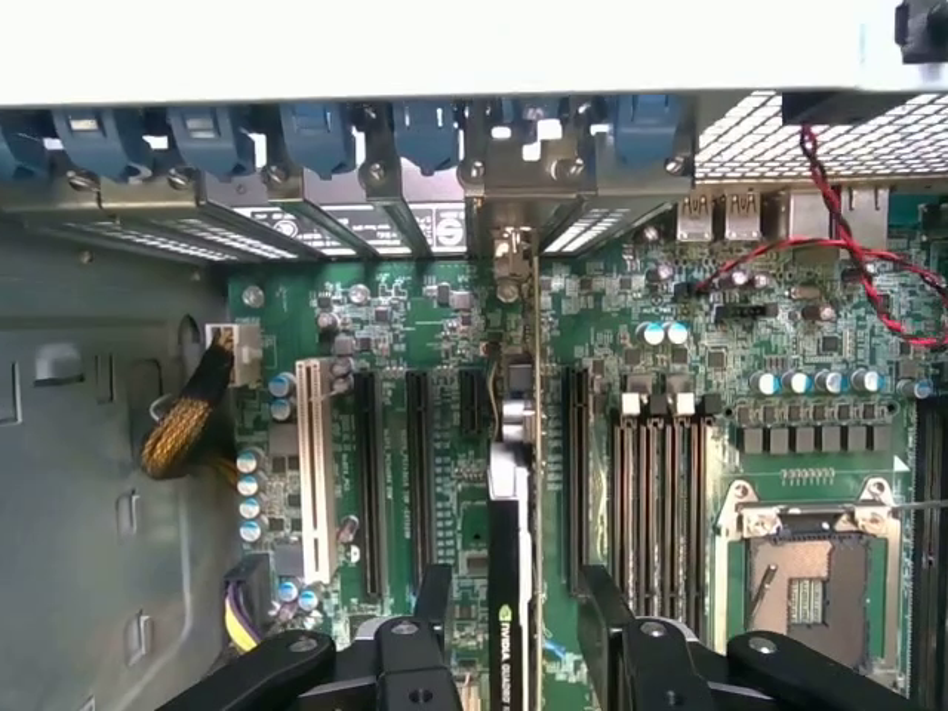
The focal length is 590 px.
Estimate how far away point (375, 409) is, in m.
0.23
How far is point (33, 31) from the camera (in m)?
0.08
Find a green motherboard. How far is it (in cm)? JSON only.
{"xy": [646, 474], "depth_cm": 23.3}
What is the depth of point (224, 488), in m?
0.23
